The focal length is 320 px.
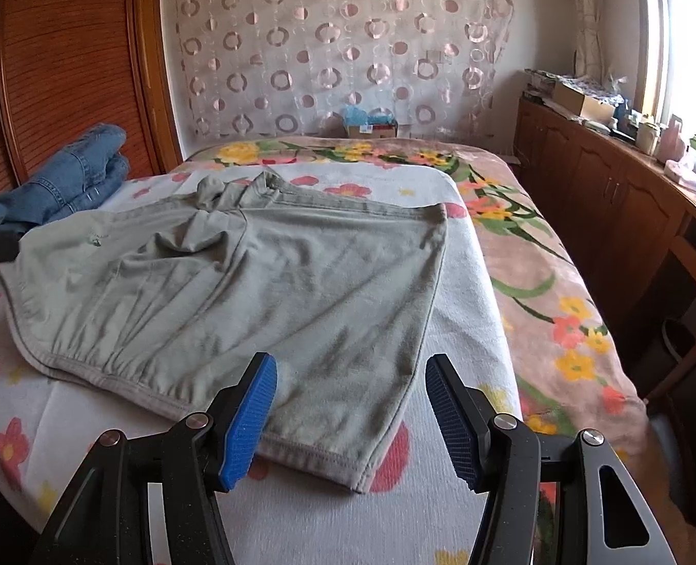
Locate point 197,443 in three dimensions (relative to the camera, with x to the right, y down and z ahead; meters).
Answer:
(-0.039, 0.042, 0.069)

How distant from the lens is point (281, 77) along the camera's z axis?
169.9 cm

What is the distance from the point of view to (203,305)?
8.62 inches

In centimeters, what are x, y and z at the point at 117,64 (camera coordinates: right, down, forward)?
(-89.7, -84.7, 78.8)

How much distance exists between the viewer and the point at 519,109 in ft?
5.316

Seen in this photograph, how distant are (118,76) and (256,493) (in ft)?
4.661

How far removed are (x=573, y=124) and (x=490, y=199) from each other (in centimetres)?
81.9

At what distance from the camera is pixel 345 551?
10.6 cm

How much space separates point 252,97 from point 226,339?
2.092 m

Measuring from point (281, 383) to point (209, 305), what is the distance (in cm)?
8.9

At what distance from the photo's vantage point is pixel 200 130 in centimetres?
195.5

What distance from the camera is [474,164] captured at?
1.162 m

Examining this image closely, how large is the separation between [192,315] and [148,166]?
1.320 meters

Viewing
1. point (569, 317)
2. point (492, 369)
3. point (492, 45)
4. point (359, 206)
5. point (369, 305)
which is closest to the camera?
point (492, 369)

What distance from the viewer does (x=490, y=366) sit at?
17.9cm

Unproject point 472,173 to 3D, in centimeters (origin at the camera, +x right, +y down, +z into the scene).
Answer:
(46.3, -40.8, 109.1)

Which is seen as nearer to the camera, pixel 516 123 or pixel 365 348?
pixel 365 348

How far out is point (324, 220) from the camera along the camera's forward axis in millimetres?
302

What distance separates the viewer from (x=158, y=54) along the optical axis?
1.455 m

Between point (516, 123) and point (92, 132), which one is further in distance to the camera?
point (516, 123)

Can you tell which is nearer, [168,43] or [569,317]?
[569,317]

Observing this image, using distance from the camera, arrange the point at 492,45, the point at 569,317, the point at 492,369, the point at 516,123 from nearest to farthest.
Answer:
1. the point at 492,369
2. the point at 569,317
3. the point at 492,45
4. the point at 516,123

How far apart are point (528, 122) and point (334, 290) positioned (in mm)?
1963
